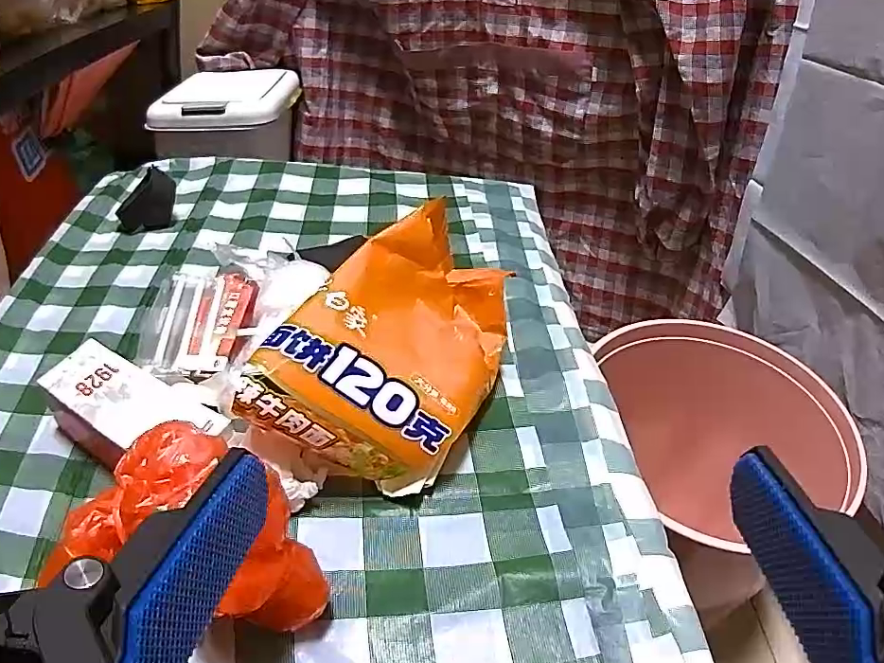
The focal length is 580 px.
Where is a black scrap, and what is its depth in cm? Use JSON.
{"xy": [147, 206], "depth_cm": 45.1}
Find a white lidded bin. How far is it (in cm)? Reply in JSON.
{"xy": [222, 111], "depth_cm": 67.7}
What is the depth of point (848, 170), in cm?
47.0
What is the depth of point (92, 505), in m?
0.171
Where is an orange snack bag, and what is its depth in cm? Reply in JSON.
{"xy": [388, 371], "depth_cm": 27.9}
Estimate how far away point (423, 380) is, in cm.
29.2
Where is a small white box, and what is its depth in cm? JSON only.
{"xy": [123, 404], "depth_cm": 25.1}
